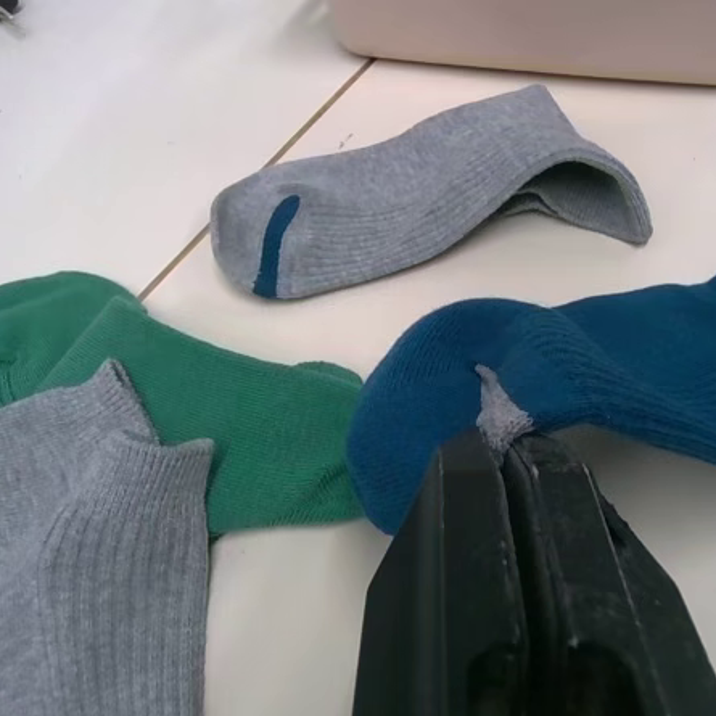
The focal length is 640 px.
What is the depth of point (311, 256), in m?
0.228
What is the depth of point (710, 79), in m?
0.262
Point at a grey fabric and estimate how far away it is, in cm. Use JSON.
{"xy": [68, 563], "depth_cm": 15.5}
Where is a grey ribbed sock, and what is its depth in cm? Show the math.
Location: (311, 226)
Edge pixels: (211, 223), (616, 160)
Span in pixels = √((616 - 211)² + (223 - 160)²) = 410 px
Physical span ≈ 14.9 cm
Depth = focal length × physical span / span in pixels = 640 × 14.9 / 410 = 23.3 cm
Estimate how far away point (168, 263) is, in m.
0.248
